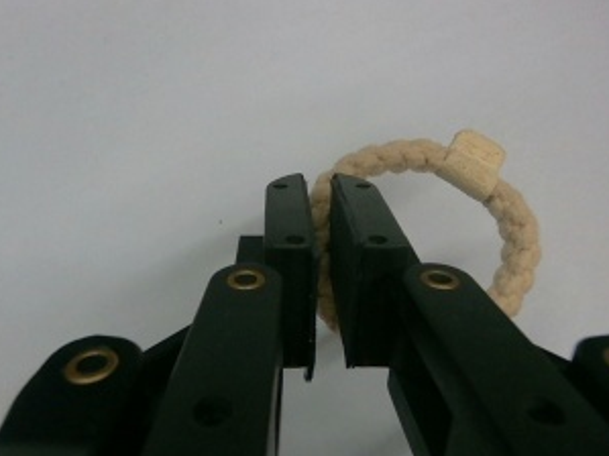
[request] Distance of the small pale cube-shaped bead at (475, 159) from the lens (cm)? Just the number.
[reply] 10.5
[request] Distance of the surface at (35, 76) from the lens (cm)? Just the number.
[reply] 19.7
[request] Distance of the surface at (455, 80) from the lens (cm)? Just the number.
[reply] 19.7
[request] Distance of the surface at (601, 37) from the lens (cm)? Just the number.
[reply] 20.8
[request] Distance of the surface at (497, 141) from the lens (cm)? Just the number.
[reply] 18.4
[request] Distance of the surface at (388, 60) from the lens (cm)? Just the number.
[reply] 20.2
